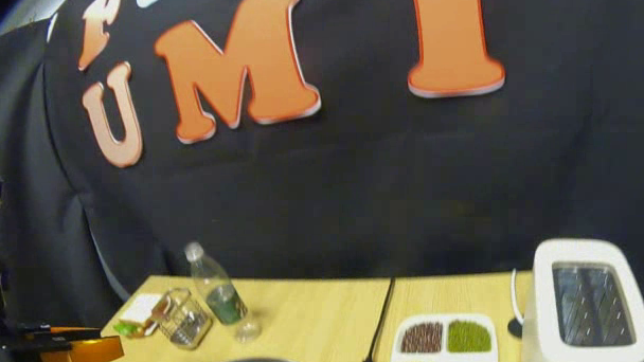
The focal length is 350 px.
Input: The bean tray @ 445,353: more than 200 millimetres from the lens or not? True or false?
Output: True
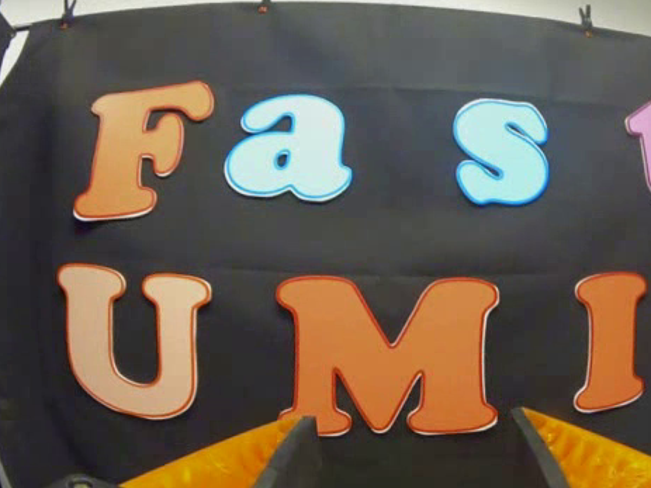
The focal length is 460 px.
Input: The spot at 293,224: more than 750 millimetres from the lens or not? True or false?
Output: False
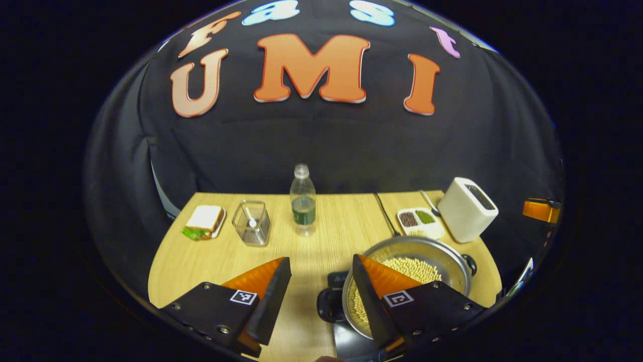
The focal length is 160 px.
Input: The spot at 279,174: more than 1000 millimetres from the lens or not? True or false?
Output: False
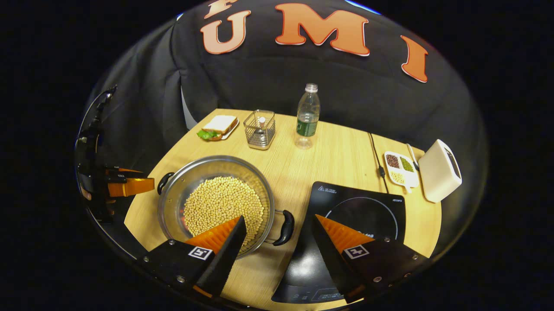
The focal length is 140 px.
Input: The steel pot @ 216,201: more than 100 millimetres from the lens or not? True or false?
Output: True
